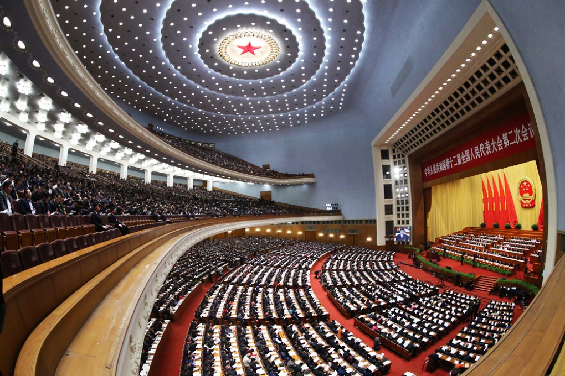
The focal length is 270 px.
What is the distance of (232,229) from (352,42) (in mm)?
12274

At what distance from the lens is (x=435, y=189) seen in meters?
20.9

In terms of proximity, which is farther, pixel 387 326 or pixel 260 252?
pixel 260 252

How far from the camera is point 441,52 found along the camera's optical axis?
10297 mm

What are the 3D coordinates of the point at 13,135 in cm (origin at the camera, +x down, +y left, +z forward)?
(-275, 1398, 1397)

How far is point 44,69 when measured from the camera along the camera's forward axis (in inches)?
308

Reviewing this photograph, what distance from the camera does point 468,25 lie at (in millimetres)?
8195

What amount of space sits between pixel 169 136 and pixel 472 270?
24.6 meters

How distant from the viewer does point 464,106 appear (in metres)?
12.2

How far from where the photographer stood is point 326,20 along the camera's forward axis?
12773 mm

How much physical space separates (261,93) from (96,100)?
1253cm

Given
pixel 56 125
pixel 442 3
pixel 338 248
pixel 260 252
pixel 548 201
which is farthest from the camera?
pixel 338 248

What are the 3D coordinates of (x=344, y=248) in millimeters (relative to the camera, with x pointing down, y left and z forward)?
(5020, -5112, 22234)

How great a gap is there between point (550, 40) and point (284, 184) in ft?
81.2

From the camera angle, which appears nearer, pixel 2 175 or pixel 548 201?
pixel 2 175

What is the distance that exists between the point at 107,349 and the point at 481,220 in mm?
23391

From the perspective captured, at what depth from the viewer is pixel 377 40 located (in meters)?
14.0

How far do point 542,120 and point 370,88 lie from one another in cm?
1300

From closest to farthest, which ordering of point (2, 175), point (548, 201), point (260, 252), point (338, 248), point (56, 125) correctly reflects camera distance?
point (2, 175) < point (548, 201) < point (56, 125) < point (260, 252) < point (338, 248)

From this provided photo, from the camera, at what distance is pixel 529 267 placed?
11.3 meters

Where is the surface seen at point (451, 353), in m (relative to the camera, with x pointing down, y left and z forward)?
(3.77, -3.86, 6.13)

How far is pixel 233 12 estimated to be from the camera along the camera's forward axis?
41.1 feet

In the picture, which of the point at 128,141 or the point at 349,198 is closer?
the point at 128,141
